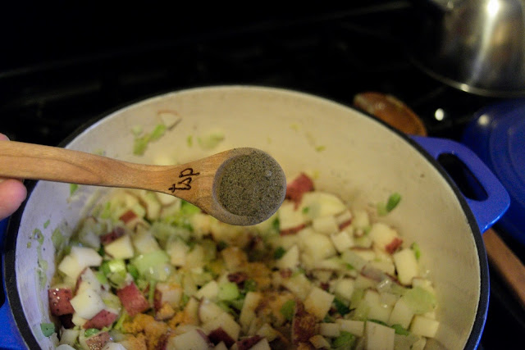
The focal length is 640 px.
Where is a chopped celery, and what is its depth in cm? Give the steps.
Position in the image: (150, 261)
Endpoints: (135, 266), (168, 256)
Apparent size = √((168 − 135)² + (266 − 256)²) = 34 px
Physical size ≈ 1.8 cm
Depth = focal length × physical size ÷ apparent size = 640 × 1.8 ÷ 34 = 33.9 cm
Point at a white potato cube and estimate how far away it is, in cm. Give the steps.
Position in the image: (406, 265)
Endpoints: (403, 249), (408, 284)
Apparent size = √((408 − 403)² + (284 − 249)²) = 35 px
Physical size ≈ 1.8 cm
Depth = focal length × physical size ÷ apparent size = 640 × 1.8 ÷ 35 = 32.9 cm
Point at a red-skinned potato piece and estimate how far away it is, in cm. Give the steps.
Position in the image: (303, 325)
Endpoints: (301, 302), (303, 342)
Apparent size = √((303 − 301)² + (342 − 302)²) = 40 px
Physical size ≈ 1.9 cm
Depth = focal length × physical size ÷ apparent size = 640 × 1.9 ÷ 40 = 30.4 cm
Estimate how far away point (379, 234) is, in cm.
34.4
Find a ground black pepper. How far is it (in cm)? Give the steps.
Position in the image: (251, 185)
Endpoints: (216, 190), (285, 180)
Apparent size = √((285 − 216)² + (190 − 180)²) = 70 px
Physical size ≈ 3.0 cm
Depth = focal length × physical size ÷ apparent size = 640 × 3.0 ÷ 70 = 27.4 cm
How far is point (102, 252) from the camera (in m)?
0.324
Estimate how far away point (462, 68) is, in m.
0.353
